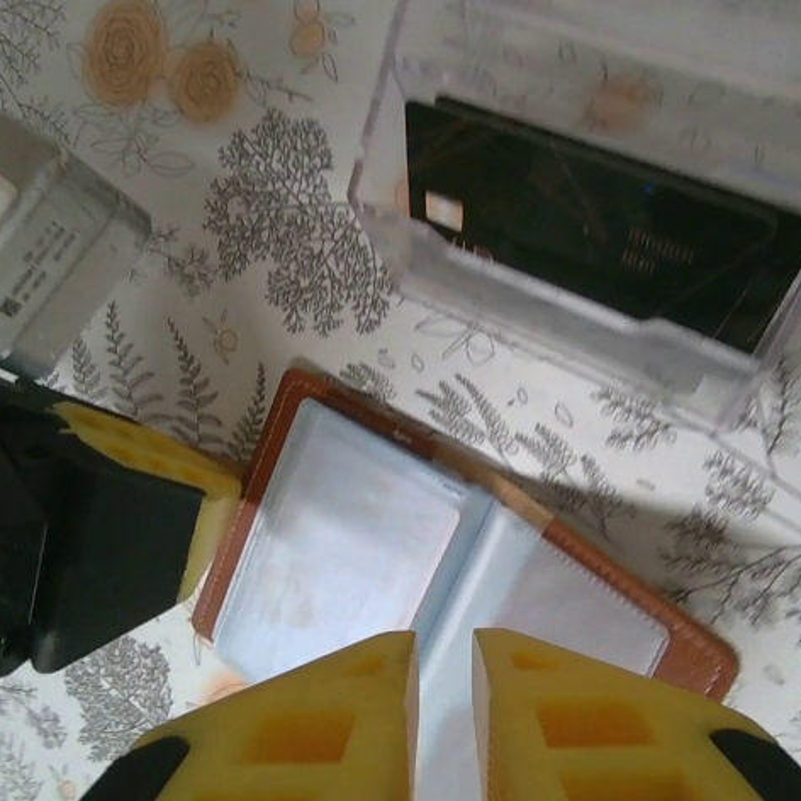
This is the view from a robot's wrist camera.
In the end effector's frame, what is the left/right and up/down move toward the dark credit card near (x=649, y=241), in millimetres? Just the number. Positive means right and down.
45, -43
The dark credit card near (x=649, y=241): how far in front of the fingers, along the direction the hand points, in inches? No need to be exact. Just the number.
3
